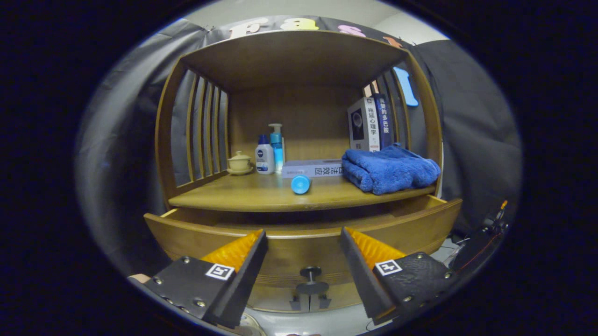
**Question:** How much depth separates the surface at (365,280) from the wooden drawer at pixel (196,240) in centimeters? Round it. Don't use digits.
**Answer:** Eight centimetres.

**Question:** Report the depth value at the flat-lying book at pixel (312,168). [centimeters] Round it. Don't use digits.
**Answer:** Thirty-nine centimetres.

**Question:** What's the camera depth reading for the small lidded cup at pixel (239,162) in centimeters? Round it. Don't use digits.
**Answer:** Forty-six centimetres.

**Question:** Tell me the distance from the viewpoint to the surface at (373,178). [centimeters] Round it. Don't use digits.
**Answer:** Twenty-one centimetres.

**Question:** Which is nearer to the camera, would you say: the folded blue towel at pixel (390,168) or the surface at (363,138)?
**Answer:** The folded blue towel at pixel (390,168).

